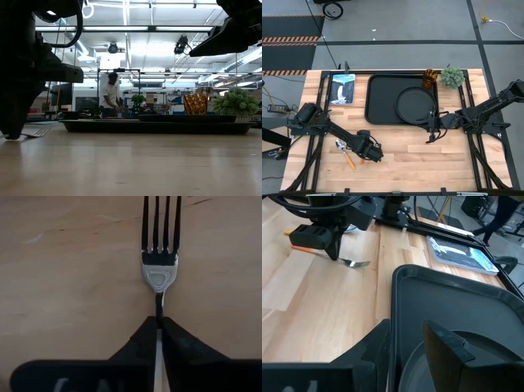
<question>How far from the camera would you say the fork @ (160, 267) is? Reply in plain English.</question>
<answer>It's roughly 0.102m from the lens.</answer>
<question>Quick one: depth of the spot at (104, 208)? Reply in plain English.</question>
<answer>I'd estimate 0.103m.</answer>
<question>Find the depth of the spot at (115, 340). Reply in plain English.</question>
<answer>0.118m, roughly.</answer>
